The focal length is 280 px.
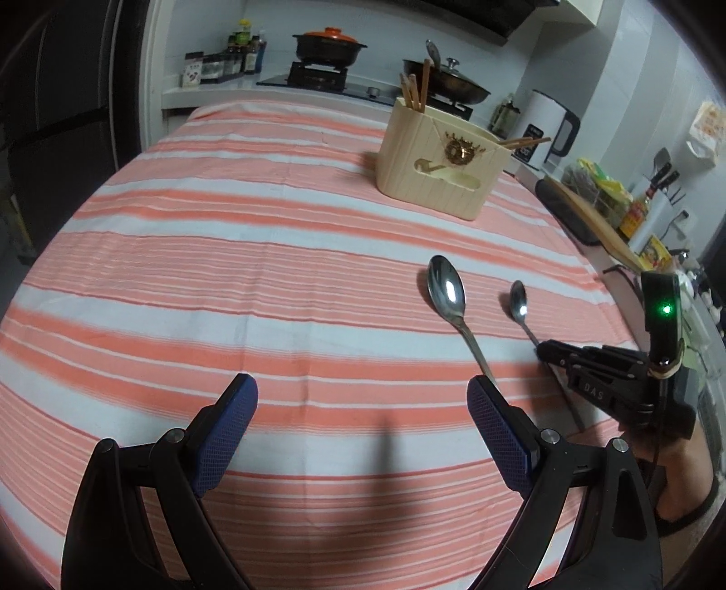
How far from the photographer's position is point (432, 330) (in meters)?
0.221

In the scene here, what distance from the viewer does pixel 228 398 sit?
8.9 centimetres

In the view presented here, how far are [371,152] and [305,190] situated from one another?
21.0cm

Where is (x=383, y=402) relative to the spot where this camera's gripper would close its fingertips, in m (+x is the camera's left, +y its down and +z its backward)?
(-0.015, 0.031, -0.041)

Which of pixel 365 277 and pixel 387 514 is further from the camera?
pixel 365 277

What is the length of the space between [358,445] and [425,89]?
0.323 m

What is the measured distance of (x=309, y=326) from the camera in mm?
195

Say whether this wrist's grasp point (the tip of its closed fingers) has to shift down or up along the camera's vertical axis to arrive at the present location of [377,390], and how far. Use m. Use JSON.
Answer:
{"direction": "down", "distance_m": 0.024}

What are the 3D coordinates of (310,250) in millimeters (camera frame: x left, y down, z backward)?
(44, -45, -246)

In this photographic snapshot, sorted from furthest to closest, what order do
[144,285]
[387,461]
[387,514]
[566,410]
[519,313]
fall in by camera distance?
[519,313]
[566,410]
[144,285]
[387,461]
[387,514]

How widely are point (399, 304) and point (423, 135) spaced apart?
211 millimetres

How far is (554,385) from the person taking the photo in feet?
0.702

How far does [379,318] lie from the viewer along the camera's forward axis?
8.49 inches

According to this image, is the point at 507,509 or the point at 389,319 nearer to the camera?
the point at 507,509

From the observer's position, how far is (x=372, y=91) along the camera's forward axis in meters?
0.631

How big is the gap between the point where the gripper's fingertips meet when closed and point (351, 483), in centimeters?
6.7

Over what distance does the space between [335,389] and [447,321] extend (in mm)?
117

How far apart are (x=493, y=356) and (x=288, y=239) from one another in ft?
0.690

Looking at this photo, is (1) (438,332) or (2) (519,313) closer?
(1) (438,332)

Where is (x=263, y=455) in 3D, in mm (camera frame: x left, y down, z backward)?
(53, 85, -130)

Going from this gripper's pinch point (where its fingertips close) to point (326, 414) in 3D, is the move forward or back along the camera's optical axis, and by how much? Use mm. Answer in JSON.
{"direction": "forward", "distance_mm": 26}

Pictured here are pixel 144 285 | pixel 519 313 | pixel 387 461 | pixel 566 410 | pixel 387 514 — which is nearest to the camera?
pixel 387 514

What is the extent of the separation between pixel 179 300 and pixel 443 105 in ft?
3.147

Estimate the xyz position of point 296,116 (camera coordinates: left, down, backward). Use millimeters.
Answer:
(138, -401, -506)

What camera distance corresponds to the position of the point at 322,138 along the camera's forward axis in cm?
45.2

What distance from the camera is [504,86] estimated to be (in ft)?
2.868

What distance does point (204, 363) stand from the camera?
0.155 m
